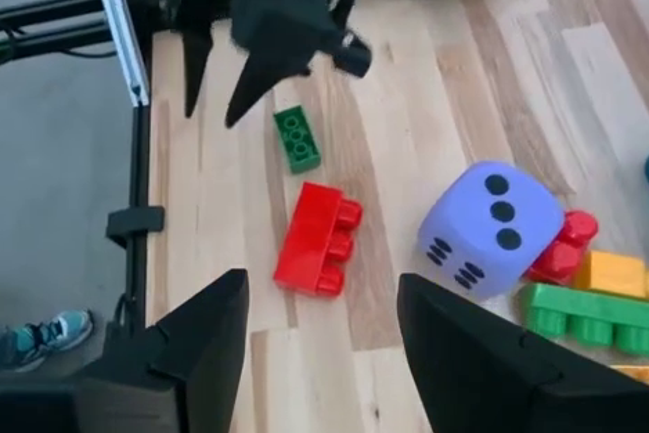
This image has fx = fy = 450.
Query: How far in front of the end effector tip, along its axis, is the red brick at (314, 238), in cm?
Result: 26.1 cm.
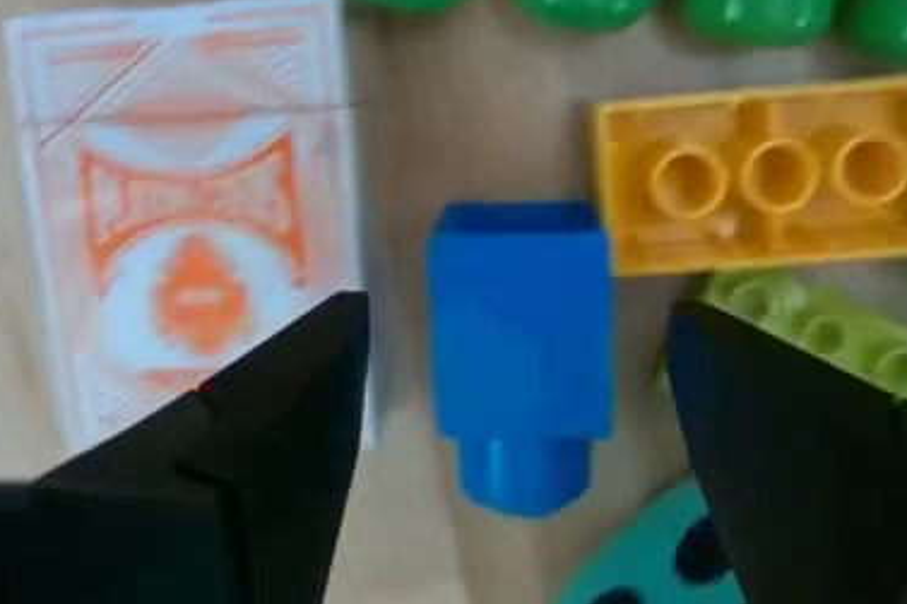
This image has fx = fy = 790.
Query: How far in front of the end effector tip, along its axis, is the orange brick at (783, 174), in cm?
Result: 3.9 cm.
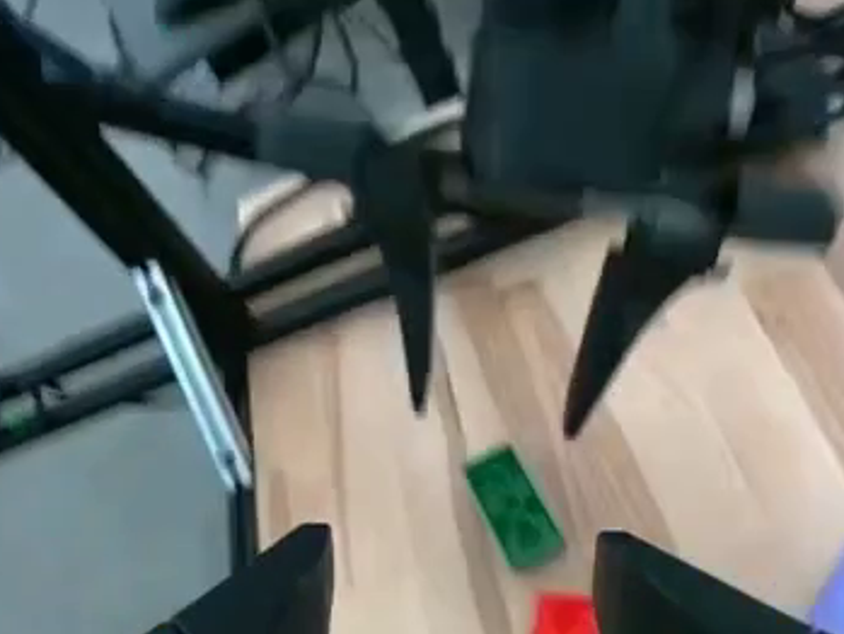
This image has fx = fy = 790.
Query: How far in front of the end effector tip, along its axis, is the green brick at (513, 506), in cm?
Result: 27.8 cm.
